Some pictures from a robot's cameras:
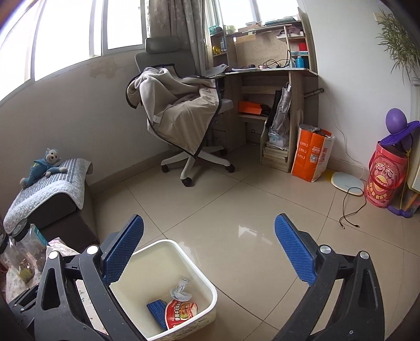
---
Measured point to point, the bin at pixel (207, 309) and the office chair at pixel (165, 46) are 1534 millimetres apart.
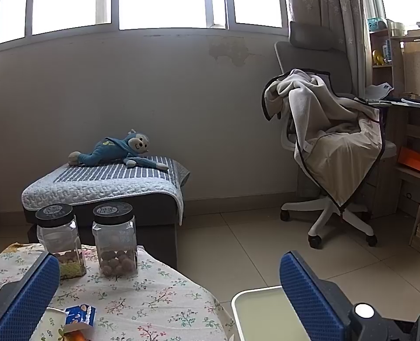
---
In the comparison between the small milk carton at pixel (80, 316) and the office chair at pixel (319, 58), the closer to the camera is the small milk carton.
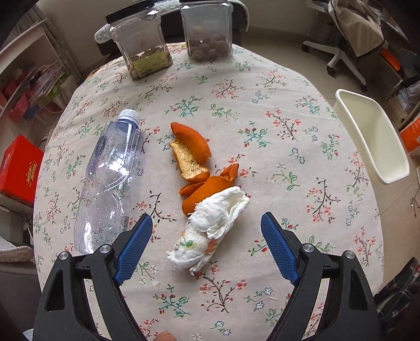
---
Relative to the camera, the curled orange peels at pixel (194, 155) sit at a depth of 177 millimetres.
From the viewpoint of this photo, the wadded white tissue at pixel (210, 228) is 124 millimetres away.
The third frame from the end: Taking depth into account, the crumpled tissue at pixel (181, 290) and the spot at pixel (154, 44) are 1509 millimetres apart.
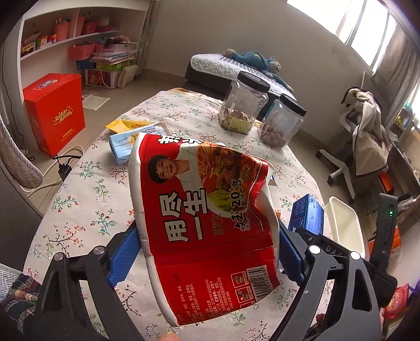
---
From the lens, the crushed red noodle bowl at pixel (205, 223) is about 92 millimetres away.
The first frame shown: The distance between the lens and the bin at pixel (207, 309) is 215 millimetres.
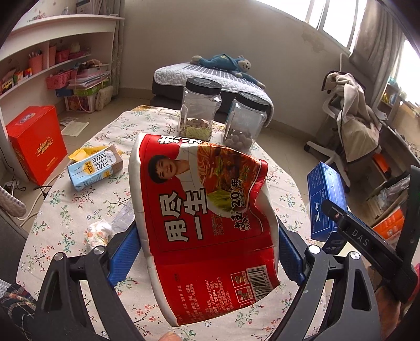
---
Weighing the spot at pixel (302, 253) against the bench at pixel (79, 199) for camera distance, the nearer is the spot at pixel (302, 253).
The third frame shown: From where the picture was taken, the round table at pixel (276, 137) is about 190 millimetres away.
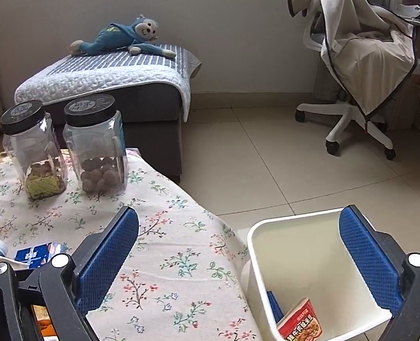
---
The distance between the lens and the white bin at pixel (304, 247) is 429 millimetres.
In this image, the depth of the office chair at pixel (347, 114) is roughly 1052 millimetres.
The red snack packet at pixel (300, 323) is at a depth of 375 millimetres.
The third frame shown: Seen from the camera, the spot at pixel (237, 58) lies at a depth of 269 millimetres.
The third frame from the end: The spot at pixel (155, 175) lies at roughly 89 millimetres from the camera.
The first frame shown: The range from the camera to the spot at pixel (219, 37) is 1258 millimetres.
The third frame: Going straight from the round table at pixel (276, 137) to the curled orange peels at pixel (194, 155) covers 106 millimetres.
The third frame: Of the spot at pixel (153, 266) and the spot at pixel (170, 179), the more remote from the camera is the spot at pixel (170, 179).
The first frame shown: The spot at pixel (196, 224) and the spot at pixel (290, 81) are 946 millimetres apart.
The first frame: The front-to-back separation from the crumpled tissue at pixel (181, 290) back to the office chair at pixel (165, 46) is 592 millimetres.
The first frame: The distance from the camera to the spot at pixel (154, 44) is 931 millimetres.
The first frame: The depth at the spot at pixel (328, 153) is 837 millimetres.
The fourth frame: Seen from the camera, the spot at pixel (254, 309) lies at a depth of 168 millimetres.
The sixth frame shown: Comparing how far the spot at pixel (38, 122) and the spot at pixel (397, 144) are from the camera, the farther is the spot at pixel (397, 144).
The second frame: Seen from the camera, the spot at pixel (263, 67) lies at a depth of 1470 millimetres.
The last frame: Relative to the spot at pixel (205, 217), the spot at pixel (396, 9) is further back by 469 millimetres.
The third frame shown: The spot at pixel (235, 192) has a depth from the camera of 138 millimetres.
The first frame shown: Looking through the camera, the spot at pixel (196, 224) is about 766 millimetres away.
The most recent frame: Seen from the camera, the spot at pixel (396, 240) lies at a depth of 620 millimetres.
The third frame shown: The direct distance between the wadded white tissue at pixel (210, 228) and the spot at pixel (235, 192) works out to 38 millimetres.
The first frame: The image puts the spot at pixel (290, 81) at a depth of 753 millimetres.
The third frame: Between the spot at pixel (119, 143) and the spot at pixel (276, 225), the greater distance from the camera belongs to the spot at pixel (119, 143).
